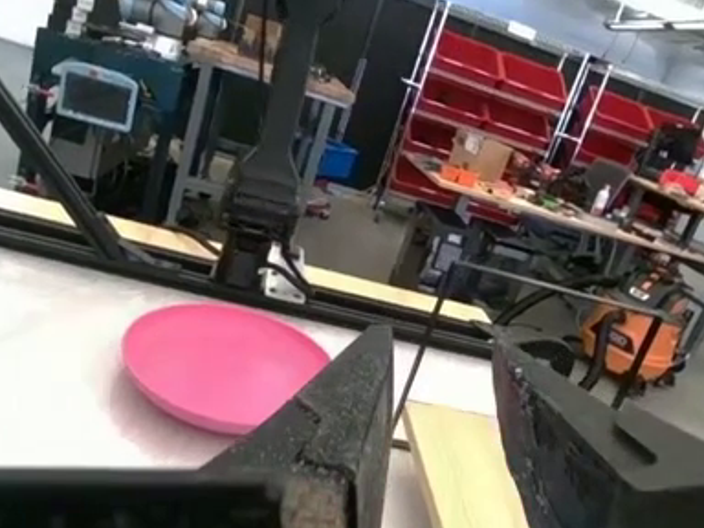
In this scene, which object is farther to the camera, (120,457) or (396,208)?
(396,208)

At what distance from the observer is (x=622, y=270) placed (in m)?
3.258

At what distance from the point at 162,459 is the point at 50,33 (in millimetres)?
2505

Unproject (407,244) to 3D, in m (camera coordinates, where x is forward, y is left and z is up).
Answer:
(3.098, -0.295, 0.102)

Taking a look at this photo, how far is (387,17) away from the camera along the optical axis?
11.913 feet

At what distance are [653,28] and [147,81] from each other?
3890mm

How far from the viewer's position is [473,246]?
9.435ft

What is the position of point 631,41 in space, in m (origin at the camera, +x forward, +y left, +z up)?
(4.552, -2.226, 1.773)

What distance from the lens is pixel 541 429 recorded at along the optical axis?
3.09 inches

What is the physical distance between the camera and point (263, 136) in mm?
657

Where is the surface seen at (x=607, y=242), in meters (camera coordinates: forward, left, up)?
(3.409, -1.502, 0.124)

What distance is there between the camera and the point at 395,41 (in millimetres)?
3660

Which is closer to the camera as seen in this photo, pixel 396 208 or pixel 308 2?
pixel 308 2

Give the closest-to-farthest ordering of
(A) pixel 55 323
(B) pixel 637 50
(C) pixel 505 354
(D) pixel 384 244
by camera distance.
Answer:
(C) pixel 505 354
(A) pixel 55 323
(D) pixel 384 244
(B) pixel 637 50

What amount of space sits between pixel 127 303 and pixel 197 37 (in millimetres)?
2378

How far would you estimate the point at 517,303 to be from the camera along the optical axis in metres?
3.037

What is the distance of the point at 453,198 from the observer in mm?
3341

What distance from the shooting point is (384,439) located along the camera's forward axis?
87 millimetres

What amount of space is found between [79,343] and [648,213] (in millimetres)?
3675

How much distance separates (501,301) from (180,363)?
2.758 m

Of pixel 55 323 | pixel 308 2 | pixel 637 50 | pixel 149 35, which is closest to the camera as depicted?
pixel 55 323

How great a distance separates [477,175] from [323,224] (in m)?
0.967

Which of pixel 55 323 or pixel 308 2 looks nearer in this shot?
pixel 55 323
